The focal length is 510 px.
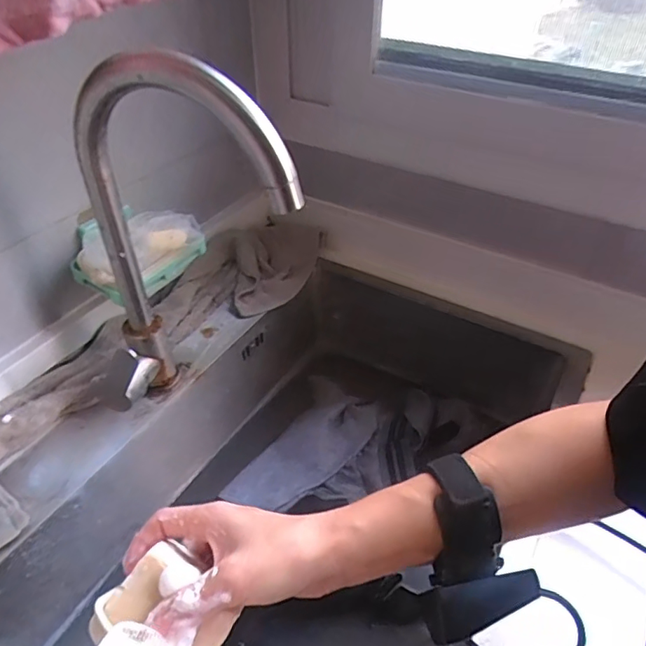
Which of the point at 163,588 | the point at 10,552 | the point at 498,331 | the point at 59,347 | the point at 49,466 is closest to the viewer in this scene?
the point at 163,588

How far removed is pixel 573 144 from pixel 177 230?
0.41 meters

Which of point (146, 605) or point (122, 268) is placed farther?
point (122, 268)

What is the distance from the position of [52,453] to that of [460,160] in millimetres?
535

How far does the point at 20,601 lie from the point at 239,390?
0.31 meters

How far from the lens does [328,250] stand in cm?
73.8

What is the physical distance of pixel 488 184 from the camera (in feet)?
1.95

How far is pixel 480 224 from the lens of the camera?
63.5cm

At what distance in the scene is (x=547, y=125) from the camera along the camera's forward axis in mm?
524

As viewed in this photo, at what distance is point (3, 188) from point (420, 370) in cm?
54.4

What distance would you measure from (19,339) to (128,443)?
0.15m

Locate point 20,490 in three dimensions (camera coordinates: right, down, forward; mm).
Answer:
(-278, 154, 467)

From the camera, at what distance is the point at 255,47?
0.64 m

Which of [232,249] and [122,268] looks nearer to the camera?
[122,268]

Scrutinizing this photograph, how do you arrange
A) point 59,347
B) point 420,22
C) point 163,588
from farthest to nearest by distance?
1. point 420,22
2. point 59,347
3. point 163,588

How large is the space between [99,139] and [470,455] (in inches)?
13.59

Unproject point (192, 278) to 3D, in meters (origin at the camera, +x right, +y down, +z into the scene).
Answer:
(-0.171, -0.058, 0.667)

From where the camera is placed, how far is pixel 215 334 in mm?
621

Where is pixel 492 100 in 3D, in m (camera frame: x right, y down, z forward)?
(0.184, -0.241, 0.550)

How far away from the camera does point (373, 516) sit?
29.8 cm

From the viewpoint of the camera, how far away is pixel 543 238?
0.60 m

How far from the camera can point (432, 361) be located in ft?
2.34
